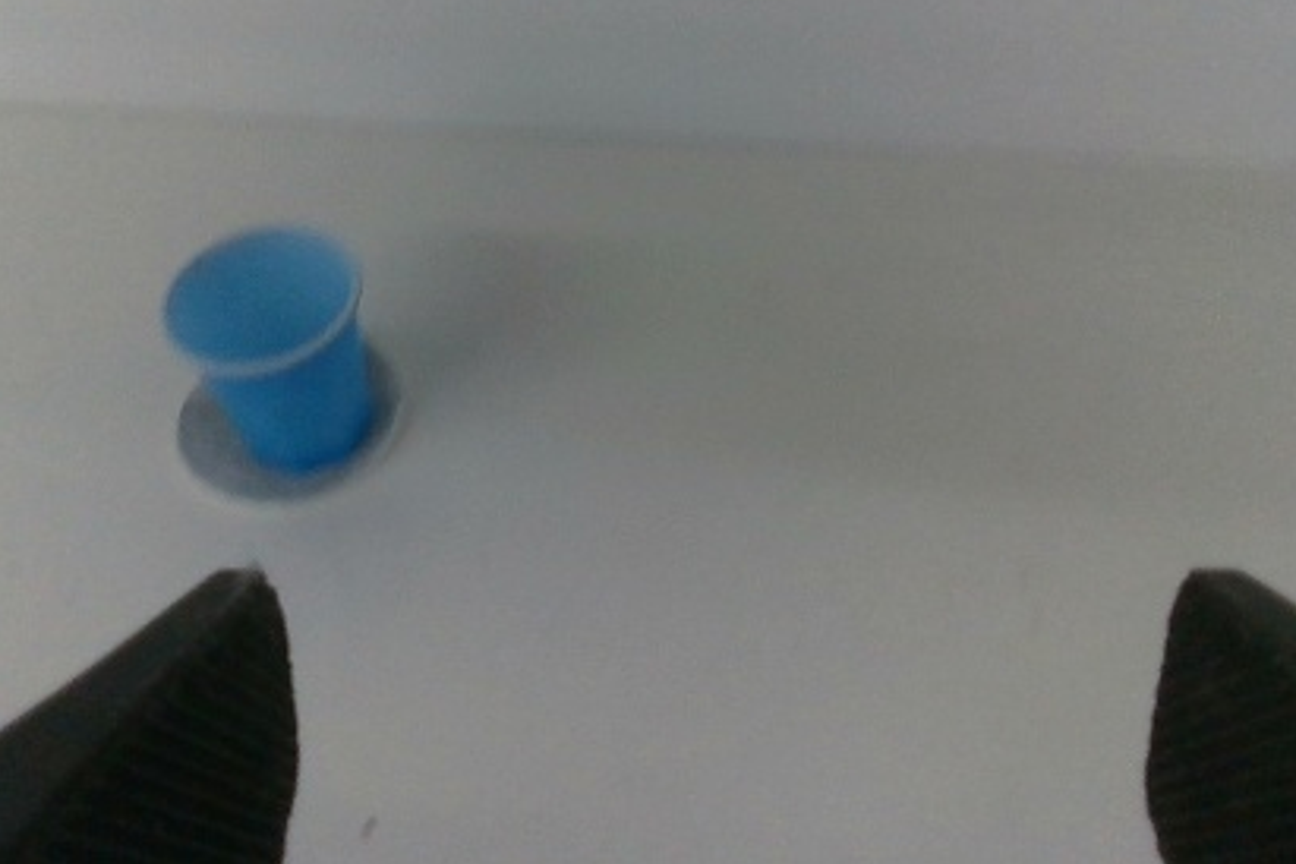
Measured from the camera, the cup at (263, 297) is 54 cm away.
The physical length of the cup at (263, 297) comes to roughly 9 cm.
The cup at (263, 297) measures 6 cm across.
